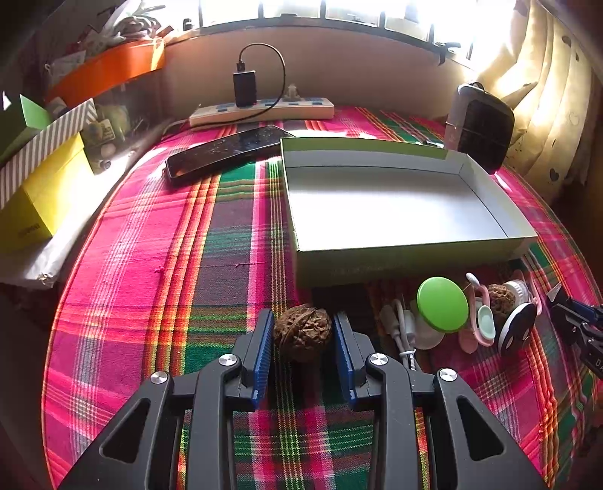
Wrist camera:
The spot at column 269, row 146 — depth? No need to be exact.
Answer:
The depth is 25 cm.
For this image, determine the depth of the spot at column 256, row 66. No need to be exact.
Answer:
Somewhere near 39 cm.
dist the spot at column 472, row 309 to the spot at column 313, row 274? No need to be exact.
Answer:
Around 10 cm.
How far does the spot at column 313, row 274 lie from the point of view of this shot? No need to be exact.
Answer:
It's roughly 13 cm from the lens.
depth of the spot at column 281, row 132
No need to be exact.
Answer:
Maybe 28 cm.
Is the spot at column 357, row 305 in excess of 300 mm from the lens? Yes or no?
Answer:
no
